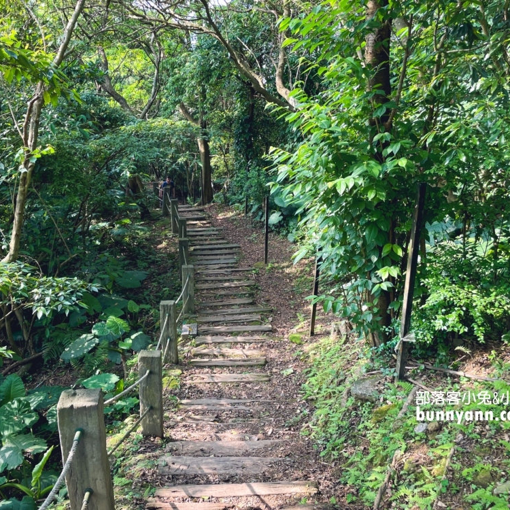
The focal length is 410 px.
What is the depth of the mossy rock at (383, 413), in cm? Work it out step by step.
Edges: (393, 403), (374, 423)
Physical size ≈ 24.6 cm
Size in the image = √((393 - 374)² + (423 - 403)²) = 28 px
Depth = focal length × physical size / size in the image = 410 × 24.6 / 28 = 360.2 cm
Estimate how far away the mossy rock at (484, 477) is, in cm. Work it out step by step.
Edges: (475, 484), (490, 471)
Physical size ≈ 12.8 cm
Size in the image = √((490 - 475)² + (484 - 471)²) = 20 px
Depth = focal length × physical size / size in the image = 410 × 12.8 / 20 = 262.4 cm
